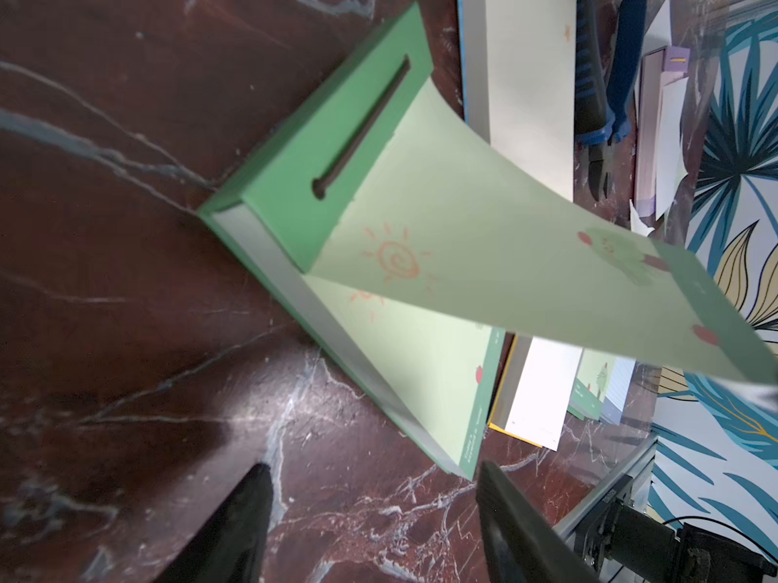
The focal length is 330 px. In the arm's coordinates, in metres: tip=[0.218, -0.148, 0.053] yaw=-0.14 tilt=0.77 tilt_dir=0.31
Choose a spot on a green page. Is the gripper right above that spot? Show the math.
Green page: at (513, 243)
Where the gripper would land: (304, 418)
Offset right in the picture: about 0.039 m
Offset up in the picture: about 0.063 m
Picture right, in the arm's axes = (cos(yaw), sin(yaw)) = (cos(-0.14), sin(-0.14)) = (0.990, -0.140)
Picture up, in the arm's axes = (-sin(yaw), cos(yaw)) = (0.140, 0.990)
Move = offset right * picture right + offset up * picture up = 0.039 * (0.990, -0.140) + 0.063 * (0.140, 0.990) = (0.047, 0.057) m
New position = tip + move = (0.218, -0.148) + (0.047, 0.057) = (0.265, -0.091) m
Distance to move = sqrt(0.047^2 + 0.057^2) = 0.074 m
Lined up (within 0.02 m)? 0.074 >= 0.02, so no
